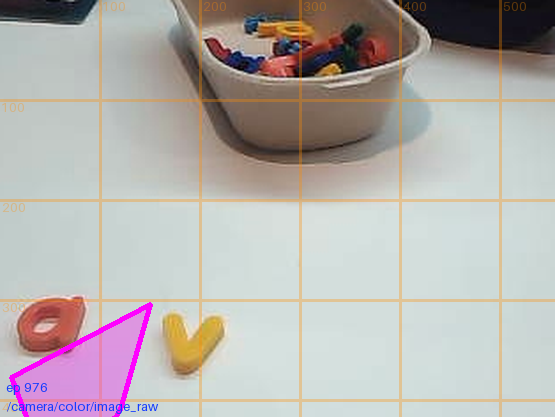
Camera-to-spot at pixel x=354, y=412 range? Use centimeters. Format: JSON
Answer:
{"estimate_cm": 26.6}
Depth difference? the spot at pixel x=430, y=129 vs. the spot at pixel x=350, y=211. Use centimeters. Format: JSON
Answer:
{"estimate_cm": 5.7}
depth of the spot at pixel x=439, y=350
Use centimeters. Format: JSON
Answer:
{"estimate_cm": 28.9}
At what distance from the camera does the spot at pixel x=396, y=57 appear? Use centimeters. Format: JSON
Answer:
{"estimate_cm": 40.5}
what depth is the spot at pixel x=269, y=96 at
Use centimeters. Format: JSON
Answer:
{"estimate_cm": 35.9}
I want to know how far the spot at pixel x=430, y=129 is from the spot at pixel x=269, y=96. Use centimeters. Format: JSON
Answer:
{"estimate_cm": 9.9}
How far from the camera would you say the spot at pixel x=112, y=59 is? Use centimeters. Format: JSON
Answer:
{"estimate_cm": 47.1}
